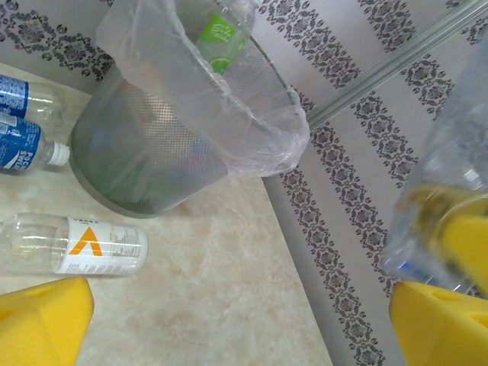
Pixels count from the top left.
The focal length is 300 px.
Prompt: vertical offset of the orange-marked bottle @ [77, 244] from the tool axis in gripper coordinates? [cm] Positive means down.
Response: 13.5

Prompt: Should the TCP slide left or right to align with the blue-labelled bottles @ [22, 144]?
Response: left

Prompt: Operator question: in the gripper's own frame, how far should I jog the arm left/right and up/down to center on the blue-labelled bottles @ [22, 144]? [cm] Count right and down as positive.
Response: -25.8, 3.8

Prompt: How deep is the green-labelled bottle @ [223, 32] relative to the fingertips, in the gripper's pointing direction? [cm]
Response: 41.1

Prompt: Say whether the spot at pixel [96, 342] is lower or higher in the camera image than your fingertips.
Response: Lower

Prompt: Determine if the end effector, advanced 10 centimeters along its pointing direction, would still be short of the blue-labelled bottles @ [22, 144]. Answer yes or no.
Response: Yes

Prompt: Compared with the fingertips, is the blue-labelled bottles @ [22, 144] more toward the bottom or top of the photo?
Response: Top

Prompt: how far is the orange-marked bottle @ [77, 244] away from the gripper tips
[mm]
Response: 305

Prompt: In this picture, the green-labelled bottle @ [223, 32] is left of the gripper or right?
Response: left

